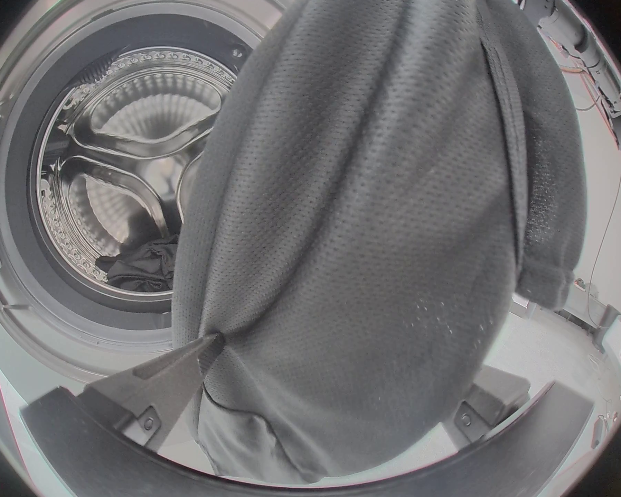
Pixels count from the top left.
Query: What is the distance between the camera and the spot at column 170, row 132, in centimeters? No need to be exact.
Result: Approx. 26 cm.
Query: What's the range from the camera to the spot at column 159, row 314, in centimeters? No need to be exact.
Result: Approx. 16 cm.
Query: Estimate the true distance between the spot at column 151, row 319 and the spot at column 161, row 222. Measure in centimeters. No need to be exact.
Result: Approx. 25 cm.
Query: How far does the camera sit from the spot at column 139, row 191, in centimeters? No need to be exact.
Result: Approx. 26 cm.
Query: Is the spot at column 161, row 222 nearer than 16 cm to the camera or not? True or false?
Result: False.
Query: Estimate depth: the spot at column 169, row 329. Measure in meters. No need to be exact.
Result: Approx. 0.14 m.
